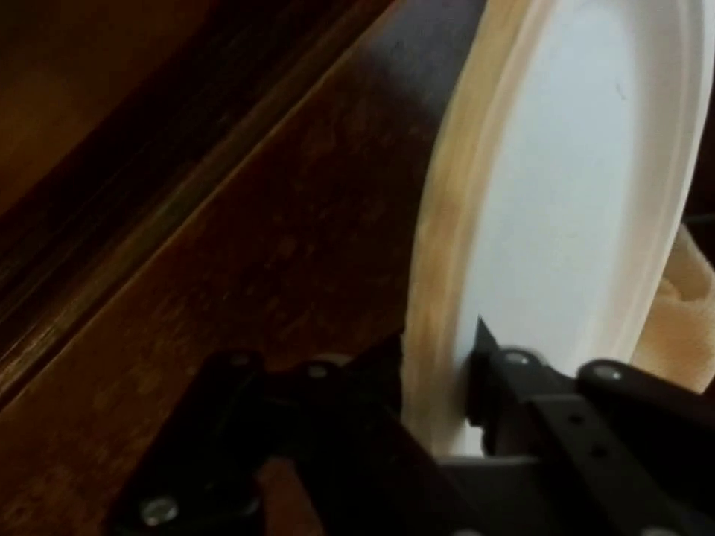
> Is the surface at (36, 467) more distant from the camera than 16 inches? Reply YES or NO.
NO
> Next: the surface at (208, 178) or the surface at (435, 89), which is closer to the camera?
surface at (208, 178)
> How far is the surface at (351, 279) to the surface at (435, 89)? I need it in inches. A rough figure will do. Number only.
5
